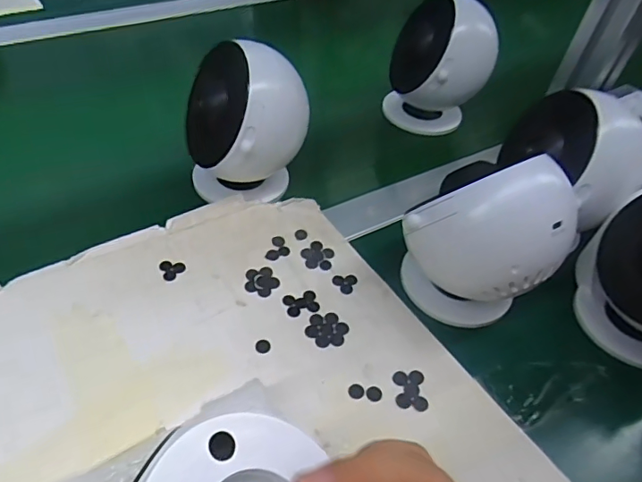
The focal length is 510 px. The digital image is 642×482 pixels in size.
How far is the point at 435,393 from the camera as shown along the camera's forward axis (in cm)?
33.6

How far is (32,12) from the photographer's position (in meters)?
0.65

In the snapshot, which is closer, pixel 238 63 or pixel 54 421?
pixel 54 421

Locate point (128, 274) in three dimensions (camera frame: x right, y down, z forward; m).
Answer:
(-0.143, 0.026, 0.370)

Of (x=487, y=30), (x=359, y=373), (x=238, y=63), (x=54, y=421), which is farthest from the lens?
(x=487, y=30)

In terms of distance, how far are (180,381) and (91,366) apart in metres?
0.06

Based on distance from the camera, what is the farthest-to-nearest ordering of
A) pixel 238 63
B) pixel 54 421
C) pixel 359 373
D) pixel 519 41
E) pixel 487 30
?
1. pixel 519 41
2. pixel 487 30
3. pixel 238 63
4. pixel 359 373
5. pixel 54 421

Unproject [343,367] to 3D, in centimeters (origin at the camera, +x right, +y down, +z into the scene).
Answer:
(1.5, 8.6, 34.3)

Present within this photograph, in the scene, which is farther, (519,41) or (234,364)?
(519,41)

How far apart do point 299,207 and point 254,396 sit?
19.1 cm

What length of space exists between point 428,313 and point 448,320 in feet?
0.05

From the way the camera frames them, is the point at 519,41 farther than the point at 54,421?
Yes

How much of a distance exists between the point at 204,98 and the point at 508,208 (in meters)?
0.24

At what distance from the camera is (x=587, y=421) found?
34.2 cm

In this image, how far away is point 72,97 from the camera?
117.8cm

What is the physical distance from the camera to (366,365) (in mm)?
347

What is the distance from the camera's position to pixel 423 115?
594mm

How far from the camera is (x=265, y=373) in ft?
1.08

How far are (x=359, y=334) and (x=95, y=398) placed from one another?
17.8 cm

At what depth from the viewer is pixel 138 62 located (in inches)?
46.36

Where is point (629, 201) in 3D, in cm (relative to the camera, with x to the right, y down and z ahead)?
(21.6, -2.7, 37.3)

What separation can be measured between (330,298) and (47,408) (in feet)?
0.66

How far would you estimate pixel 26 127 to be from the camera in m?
1.16
